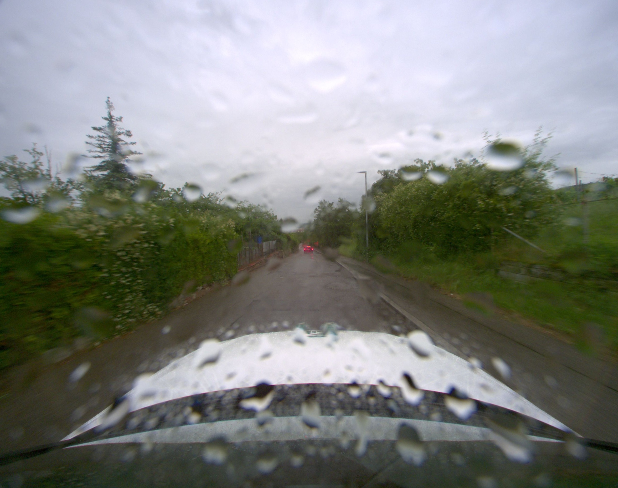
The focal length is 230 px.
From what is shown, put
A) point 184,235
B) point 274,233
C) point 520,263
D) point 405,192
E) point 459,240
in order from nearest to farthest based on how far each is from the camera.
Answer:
1. point 520,263
2. point 184,235
3. point 459,240
4. point 405,192
5. point 274,233

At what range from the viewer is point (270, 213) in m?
40.4

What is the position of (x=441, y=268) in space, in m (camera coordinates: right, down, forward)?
(3.72, 0.75, 6.71)

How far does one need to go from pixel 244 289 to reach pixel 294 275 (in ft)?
12.8

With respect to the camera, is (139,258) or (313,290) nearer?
(139,258)

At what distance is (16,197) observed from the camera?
1030cm

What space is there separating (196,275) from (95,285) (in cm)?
339

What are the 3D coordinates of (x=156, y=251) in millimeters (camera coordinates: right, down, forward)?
(-3311, 187, 4885)

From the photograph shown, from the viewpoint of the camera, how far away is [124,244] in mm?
4089

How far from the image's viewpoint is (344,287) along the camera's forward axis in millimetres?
8247

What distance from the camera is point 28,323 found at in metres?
2.81

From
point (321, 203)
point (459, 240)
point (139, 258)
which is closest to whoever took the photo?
point (139, 258)

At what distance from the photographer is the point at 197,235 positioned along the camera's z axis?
7.15 m

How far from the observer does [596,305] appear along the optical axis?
3.36 meters

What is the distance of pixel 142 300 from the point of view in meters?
4.65

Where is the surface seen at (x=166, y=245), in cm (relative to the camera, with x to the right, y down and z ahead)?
(-330, 7, 521)

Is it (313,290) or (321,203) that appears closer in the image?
(313,290)

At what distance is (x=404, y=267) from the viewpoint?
882 cm

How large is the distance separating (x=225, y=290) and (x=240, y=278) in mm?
2734

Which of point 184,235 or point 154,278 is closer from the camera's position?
point 154,278

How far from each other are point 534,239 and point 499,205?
122 cm

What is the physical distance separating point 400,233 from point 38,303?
1004cm

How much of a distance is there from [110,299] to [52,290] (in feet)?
3.26
